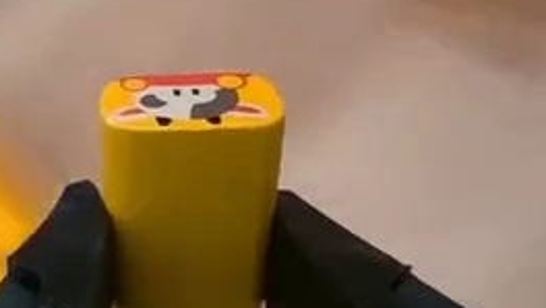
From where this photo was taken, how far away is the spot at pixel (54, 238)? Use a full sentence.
The distance from the camera to the spot at pixel (54, 238) comes out to 3.2 inches.

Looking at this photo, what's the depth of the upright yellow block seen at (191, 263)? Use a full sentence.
The upright yellow block seen at (191, 263) appears at a camera distance of 3.6 inches.

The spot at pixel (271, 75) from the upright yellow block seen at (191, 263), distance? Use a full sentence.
The distance separating the spot at pixel (271, 75) and the upright yellow block seen at (191, 263) is roughly 9.5 inches.

